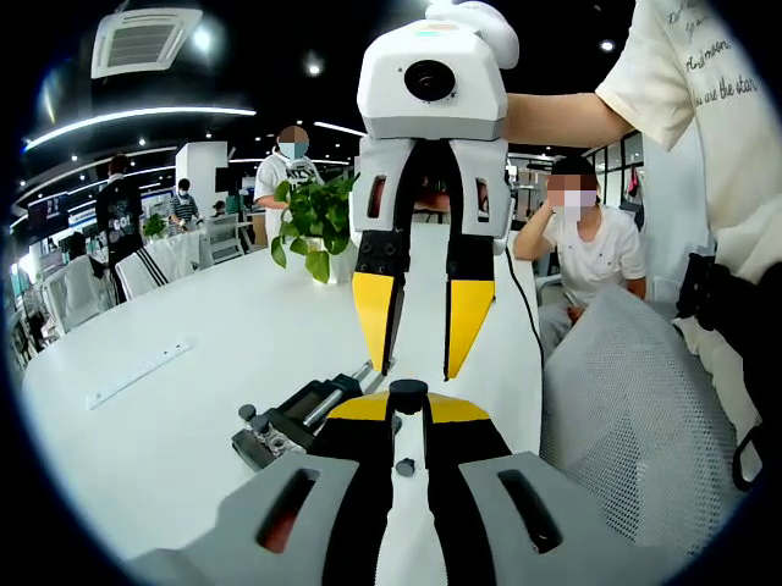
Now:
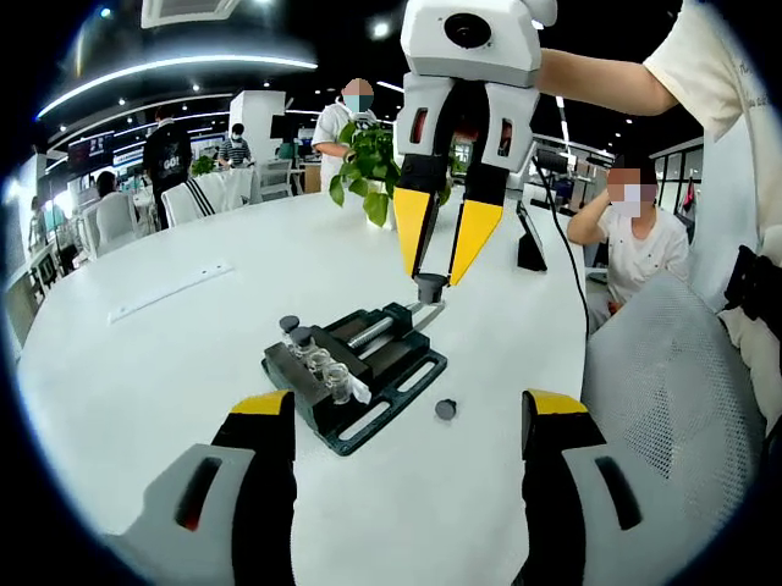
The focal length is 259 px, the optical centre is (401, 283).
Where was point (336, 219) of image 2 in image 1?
[283, 278]
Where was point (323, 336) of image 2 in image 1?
[279, 418]
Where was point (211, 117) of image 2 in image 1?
[159, 172]
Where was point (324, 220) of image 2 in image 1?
[272, 281]
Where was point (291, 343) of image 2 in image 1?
[253, 429]
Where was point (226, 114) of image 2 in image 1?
[172, 168]
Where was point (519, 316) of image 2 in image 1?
[470, 357]
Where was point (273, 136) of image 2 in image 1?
[218, 189]
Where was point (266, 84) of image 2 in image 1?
[209, 135]
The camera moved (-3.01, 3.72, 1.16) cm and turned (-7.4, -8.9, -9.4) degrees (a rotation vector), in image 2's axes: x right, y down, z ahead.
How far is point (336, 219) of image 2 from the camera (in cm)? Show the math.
In image 1: (283, 278)
Lens distortion: too large to triangulate
Depth ≈ 78.1 cm
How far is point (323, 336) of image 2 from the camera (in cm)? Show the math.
In image 1: (279, 418)
Lens distortion: too large to triangulate
Depth ≈ 22.8 cm
